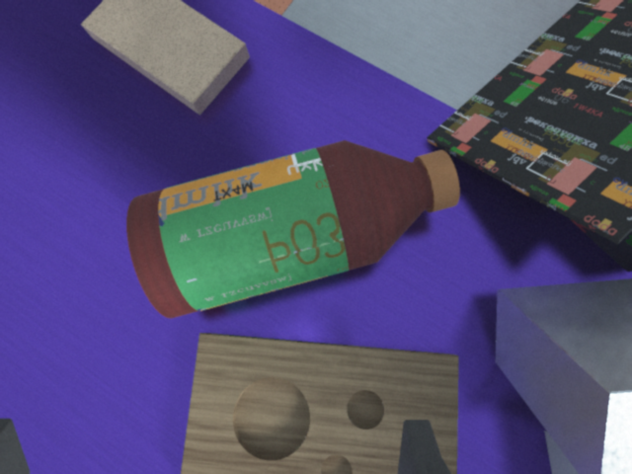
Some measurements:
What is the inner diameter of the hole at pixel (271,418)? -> 4 cm
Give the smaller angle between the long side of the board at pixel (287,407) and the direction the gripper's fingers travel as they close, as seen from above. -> 4°
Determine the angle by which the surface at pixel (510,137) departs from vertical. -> 62°
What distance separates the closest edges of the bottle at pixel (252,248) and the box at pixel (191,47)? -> 6 cm
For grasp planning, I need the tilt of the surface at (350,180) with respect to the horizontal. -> 4°
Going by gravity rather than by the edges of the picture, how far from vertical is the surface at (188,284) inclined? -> 45°
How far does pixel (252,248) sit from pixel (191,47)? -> 15 cm
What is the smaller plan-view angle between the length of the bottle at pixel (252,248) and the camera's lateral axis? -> 15°
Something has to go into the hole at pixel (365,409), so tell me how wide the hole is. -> 2 cm
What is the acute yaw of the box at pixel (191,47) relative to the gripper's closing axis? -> 37°
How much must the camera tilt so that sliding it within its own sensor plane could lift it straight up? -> 78°
